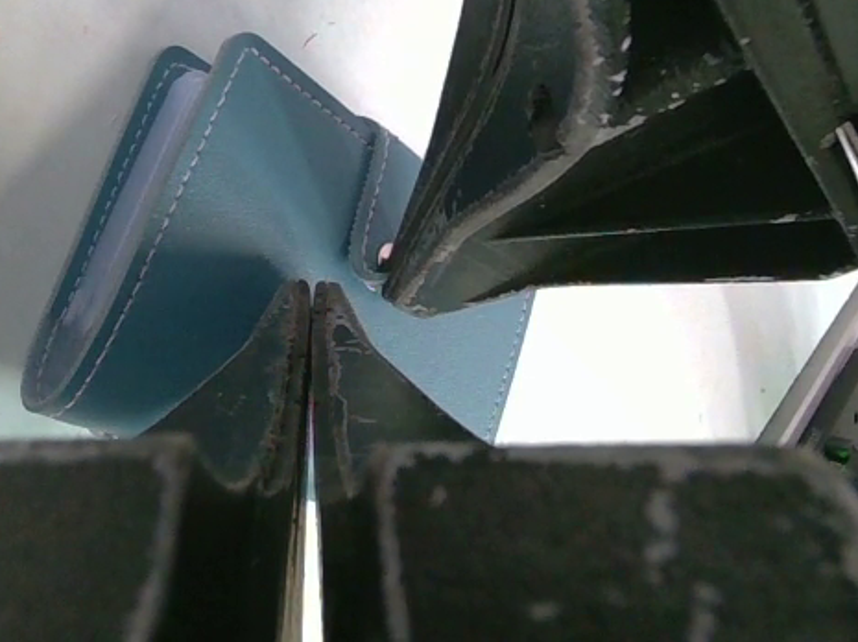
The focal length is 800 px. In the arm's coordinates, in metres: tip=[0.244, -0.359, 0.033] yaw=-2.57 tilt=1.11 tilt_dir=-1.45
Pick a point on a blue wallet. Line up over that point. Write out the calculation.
Blue wallet: pixel (259, 183)
Where the gripper would land: (232, 293)
Gap right in the picture ≈ -0.009 m (as if seen from straight overhead; perspective puts the point's pixel right of the landing spot)
Gap up in the picture ≈ 0.021 m
Picture right, in the arm's axes = (cos(yaw), sin(yaw)) = (cos(-2.57), sin(-2.57)) = (-0.841, -0.541)
Picture up, in the arm's axes = (-sin(yaw), cos(yaw)) = (0.541, -0.841)
Move = gap right × picture right + gap up × picture up = -0.009 × (-0.841, -0.541) + 0.021 × (0.541, -0.841) = (0.019, -0.013) m
Goal = tip + move = (0.244, -0.359) + (0.019, -0.013) = (0.263, -0.372) m
Distance to move = √(0.019² + (-0.013)²) = 0.023 m
Lined up already (within 0.02 m)? 0.023 ≥ 0.02, so no
